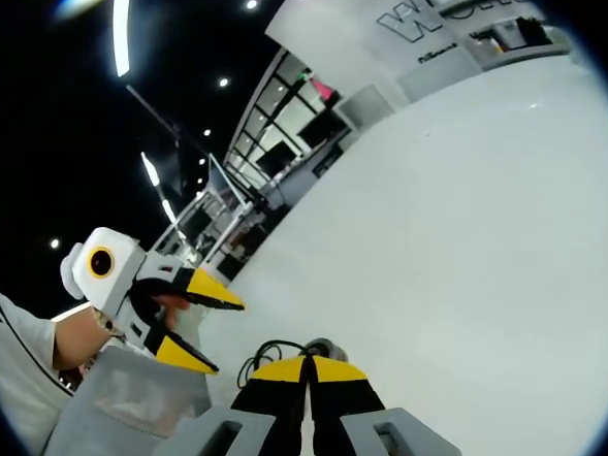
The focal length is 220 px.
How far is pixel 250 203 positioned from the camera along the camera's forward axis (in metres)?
0.774

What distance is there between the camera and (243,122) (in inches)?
155.74

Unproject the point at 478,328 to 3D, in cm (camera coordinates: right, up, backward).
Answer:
(10.5, -5.7, -8.9)

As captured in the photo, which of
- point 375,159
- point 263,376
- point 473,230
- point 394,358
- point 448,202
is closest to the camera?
point 263,376

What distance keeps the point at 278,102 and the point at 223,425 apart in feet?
13.709

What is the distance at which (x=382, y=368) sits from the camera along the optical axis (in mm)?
118

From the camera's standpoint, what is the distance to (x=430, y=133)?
376mm

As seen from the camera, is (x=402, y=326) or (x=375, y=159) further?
(x=375, y=159)

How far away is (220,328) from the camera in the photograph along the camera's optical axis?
0.394 m

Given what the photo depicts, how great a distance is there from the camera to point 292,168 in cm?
249.6

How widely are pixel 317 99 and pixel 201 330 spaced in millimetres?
3530

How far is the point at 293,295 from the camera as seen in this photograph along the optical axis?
0.289 m

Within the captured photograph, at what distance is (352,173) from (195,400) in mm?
594

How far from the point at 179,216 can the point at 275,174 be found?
3435 millimetres

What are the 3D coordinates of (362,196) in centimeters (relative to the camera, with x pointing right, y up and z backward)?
(10.5, 5.8, -38.1)

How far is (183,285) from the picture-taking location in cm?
14.5

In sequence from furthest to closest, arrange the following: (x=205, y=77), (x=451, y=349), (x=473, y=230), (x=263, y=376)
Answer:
1. (x=205, y=77)
2. (x=473, y=230)
3. (x=451, y=349)
4. (x=263, y=376)

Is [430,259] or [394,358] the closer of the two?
[394,358]

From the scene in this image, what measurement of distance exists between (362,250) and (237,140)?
5139 mm

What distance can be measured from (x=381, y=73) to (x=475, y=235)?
2.247 metres

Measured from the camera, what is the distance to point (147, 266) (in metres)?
0.163

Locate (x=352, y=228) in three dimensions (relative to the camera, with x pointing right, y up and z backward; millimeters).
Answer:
(71, 0, -315)
